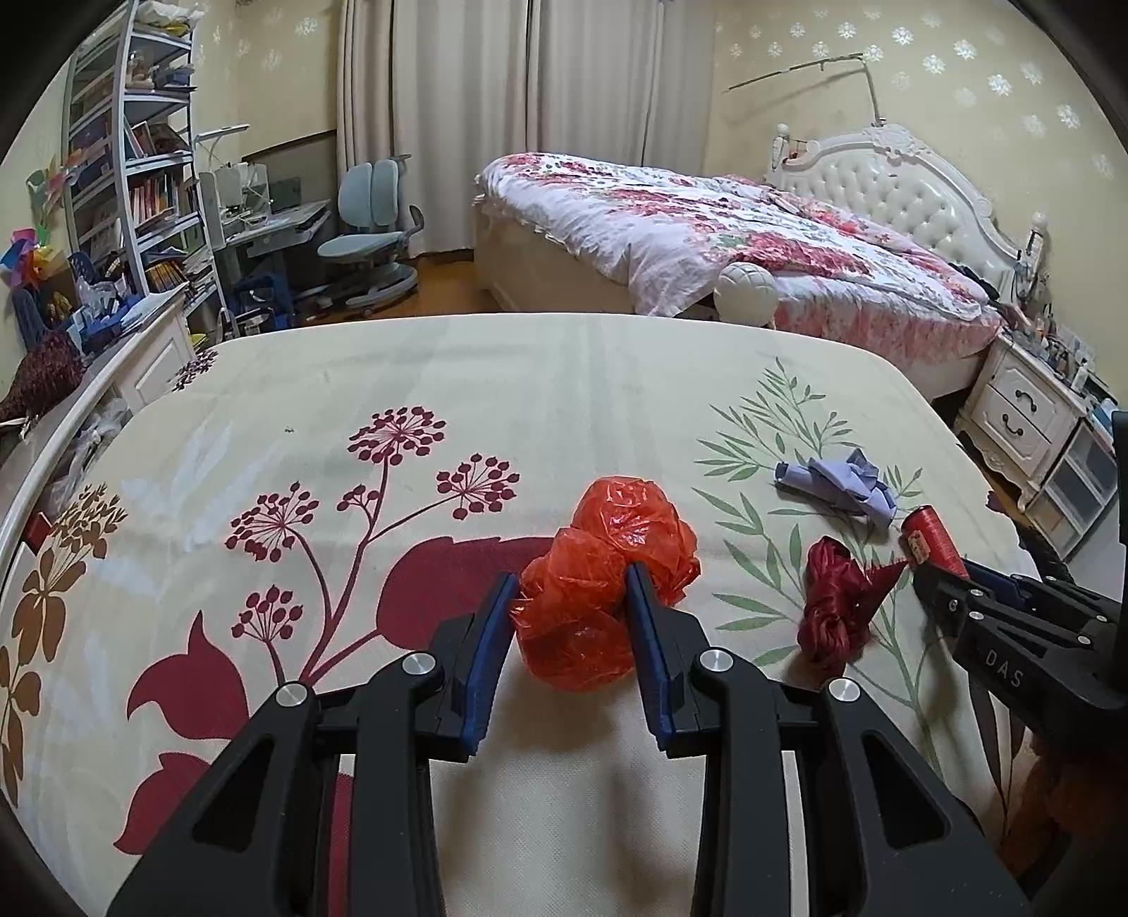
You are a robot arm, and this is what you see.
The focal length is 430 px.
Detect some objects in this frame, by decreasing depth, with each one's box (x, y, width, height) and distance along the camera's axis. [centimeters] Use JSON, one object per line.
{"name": "office chair", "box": [317, 154, 107, 160], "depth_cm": 179.9}
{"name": "desk", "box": [216, 200, 114, 86], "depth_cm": 136.3}
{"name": "bed", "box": [474, 125, 552, 275], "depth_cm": 64.2}
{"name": "purple cloth", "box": [775, 449, 122, 79], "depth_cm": 18.6}
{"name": "dark red cloth", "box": [797, 537, 110, 140], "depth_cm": 14.2}

